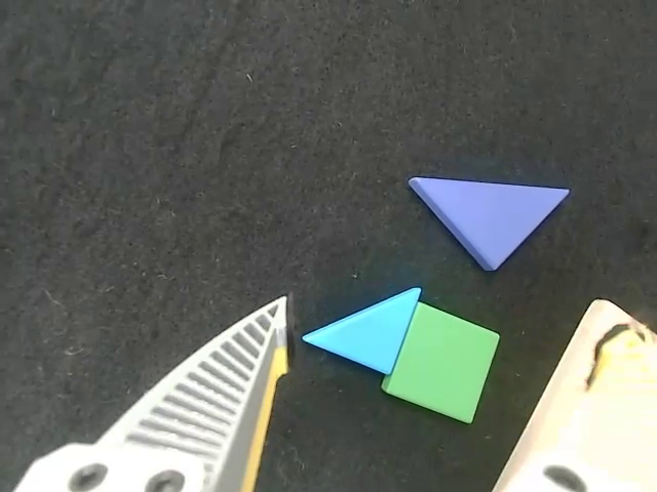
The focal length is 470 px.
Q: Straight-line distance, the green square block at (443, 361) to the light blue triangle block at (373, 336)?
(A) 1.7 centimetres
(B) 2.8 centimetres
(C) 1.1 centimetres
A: B
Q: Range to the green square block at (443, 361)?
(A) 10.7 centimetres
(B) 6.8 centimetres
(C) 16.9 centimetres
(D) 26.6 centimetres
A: C
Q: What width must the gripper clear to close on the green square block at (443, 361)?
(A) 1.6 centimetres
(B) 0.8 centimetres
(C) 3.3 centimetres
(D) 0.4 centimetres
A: C
